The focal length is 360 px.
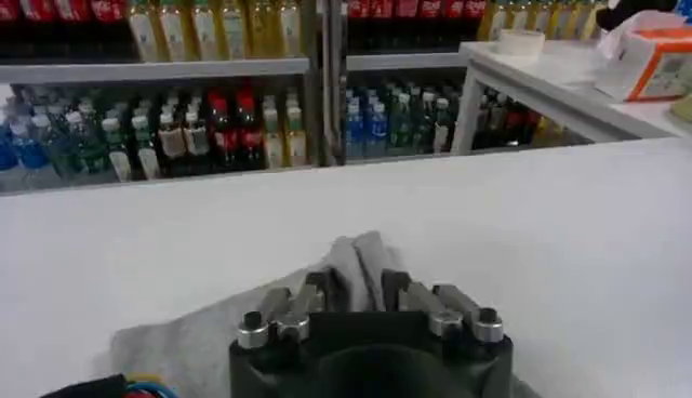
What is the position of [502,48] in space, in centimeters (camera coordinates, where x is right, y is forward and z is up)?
(34.8, 81.4, 36.0)

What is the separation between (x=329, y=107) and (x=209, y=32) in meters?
0.347

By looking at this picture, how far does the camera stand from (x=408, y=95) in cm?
111.7

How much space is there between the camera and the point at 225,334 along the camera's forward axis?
0.168 m

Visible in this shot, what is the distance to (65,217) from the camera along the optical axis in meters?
0.227

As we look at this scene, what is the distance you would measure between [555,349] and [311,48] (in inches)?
36.03

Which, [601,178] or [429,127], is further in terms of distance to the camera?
[429,127]

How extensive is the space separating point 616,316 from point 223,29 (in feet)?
3.229

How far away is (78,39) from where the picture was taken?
0.839m

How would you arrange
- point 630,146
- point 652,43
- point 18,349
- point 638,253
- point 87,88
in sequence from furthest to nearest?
point 87,88
point 652,43
point 630,146
point 638,253
point 18,349

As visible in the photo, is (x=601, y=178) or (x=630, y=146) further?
(x=630, y=146)

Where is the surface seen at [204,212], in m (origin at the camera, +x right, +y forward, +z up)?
(-0.097, 0.238, -0.005)

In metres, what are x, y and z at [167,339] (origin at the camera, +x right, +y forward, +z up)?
(-0.085, 0.164, -0.062)

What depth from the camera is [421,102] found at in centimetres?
112.5

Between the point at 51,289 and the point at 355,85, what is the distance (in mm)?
1039

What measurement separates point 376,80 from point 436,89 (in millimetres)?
194

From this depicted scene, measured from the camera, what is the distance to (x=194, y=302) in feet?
0.595

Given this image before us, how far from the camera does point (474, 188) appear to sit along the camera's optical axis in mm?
277

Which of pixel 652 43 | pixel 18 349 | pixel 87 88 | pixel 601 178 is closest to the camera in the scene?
pixel 18 349

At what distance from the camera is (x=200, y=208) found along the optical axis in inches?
9.47

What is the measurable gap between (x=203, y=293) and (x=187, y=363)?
1.54 inches

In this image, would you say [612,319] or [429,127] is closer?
[612,319]

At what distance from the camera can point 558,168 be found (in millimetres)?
309
